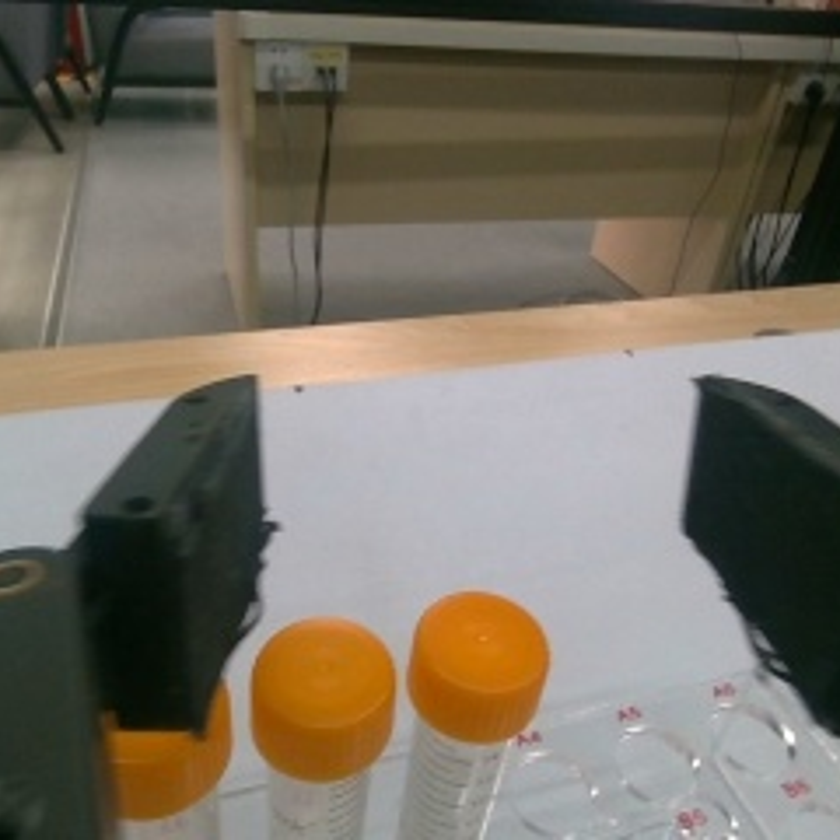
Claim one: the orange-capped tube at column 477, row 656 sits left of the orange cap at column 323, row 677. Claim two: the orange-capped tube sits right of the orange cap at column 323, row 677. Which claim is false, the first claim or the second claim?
the first claim
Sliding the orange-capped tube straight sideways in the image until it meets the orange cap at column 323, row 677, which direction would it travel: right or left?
left
